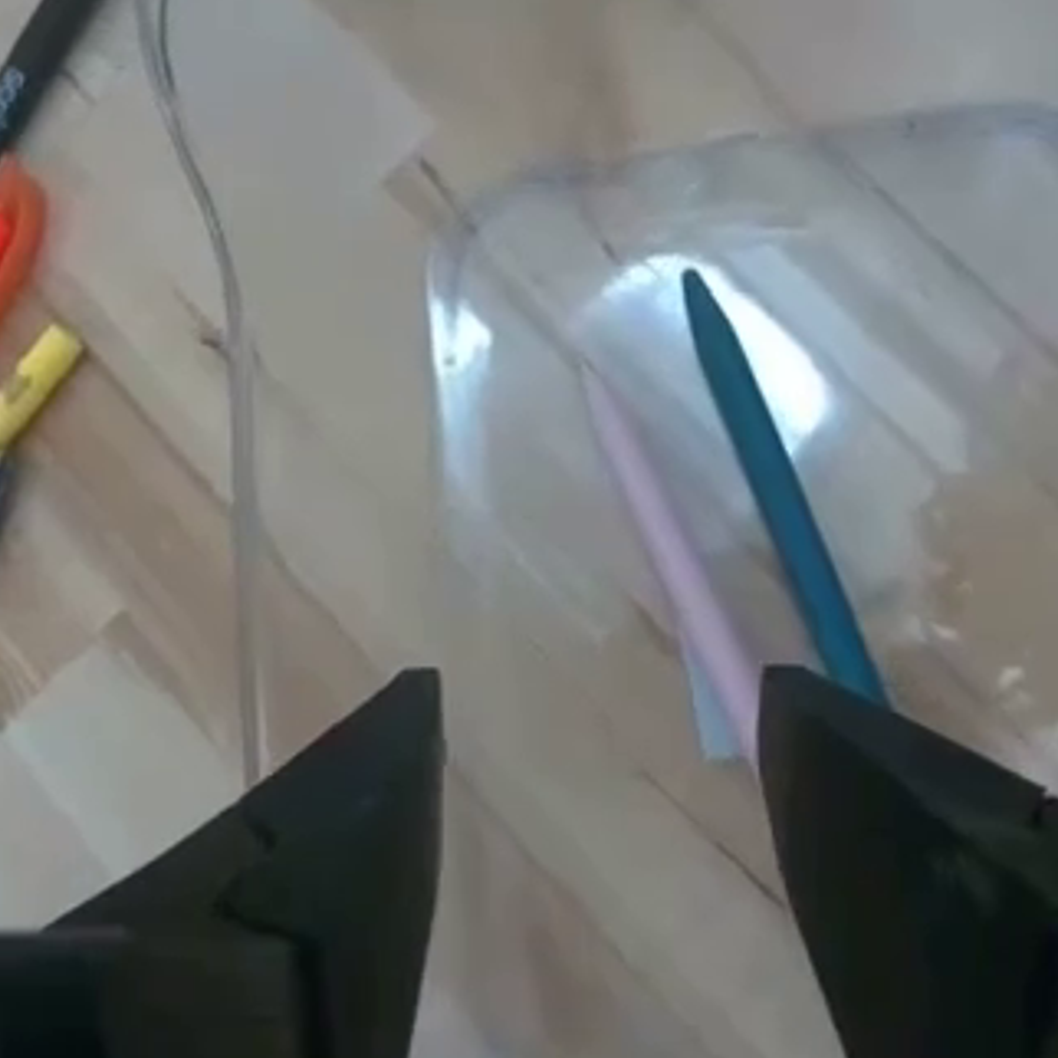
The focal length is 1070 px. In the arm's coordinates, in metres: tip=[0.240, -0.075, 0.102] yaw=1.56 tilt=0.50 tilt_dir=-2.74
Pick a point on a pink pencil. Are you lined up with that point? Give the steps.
Pink pencil: at (711, 642)
Where the gripper would land: (669, 663)
Offset right in the image ≈ 0.008 m
Offset up in the image ≈ 0.004 m
Image right, in the arm's axes = (cos(yaw), sin(yaw)) = (cos(1.56), sin(1.56)) = (0.011, 1.000)
Image up, in the arm's axes = (-sin(yaw), cos(yaw)) = (-1.000, 0.011)
Move = offset right × image right + offset up × image up = 0.008 × (0.011, 1.000) + 0.004 × (-1.000, 0.011) = (-0.004, 0.008) m
Goal = tip + move = (0.240, -0.075) + (-0.004, 0.008) = (0.236, -0.067) m
Length of the move = √((-0.004)² + 0.008²) = 0.009 m
Lined up (within 0.02 m)? 0.009 < 0.02, so yes
